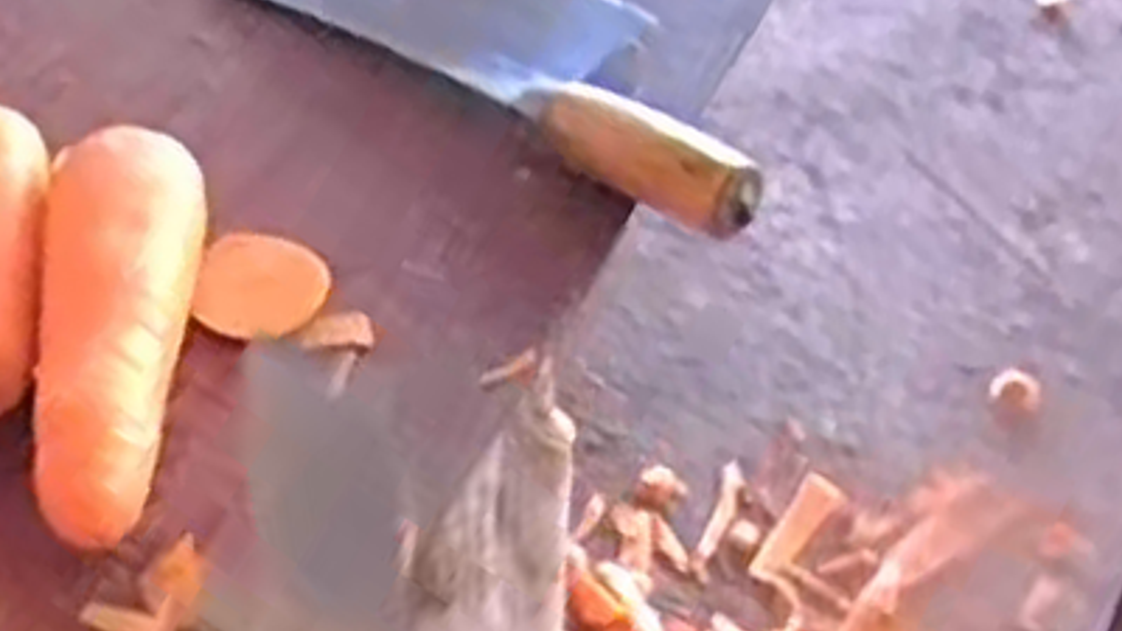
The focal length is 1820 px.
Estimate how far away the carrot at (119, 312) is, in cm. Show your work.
Endpoints: (142, 126), (79, 549)
True span ~ 14.4 cm
Span in pixels = sqrt((142 - 79)**2 + (549 - 126)**2) = 428 px
Distance from the camera = focal length * true span / span in pixels = 1820 * 14.4 / 428 = 61.2 cm
